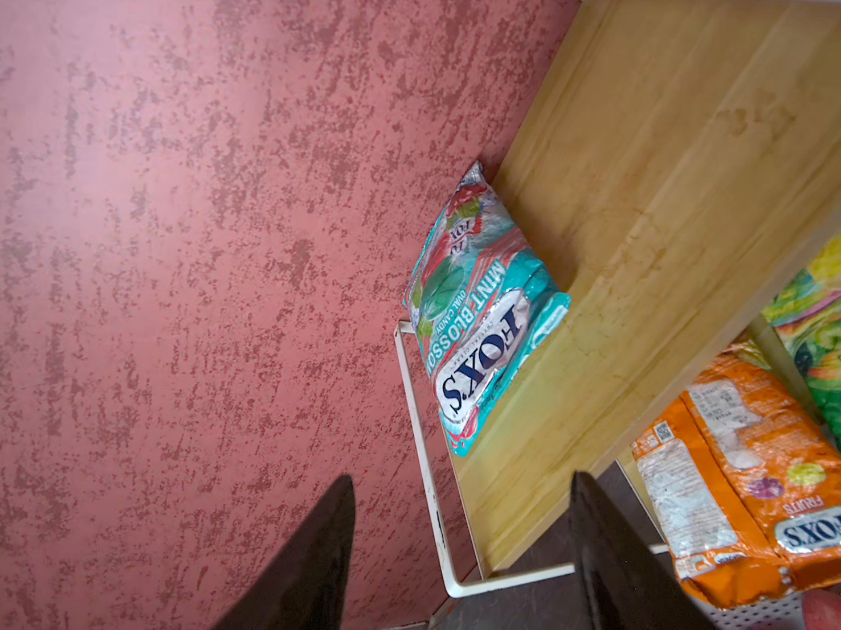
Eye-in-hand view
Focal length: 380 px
Seen from the wrist camera, is moving the orange packet seen at (776, 524) toward the pinched packet seen at (484, 301) a move to the right or to the left?
left

In the image, does the orange packet seen at (776, 524) appear up or down from the pinched packet seen at (484, 301)?
down

In the direction the gripper is pointing, would moving 34 centimeters leave the fingertips short of the pinched packet seen at (484, 301)?
Nope

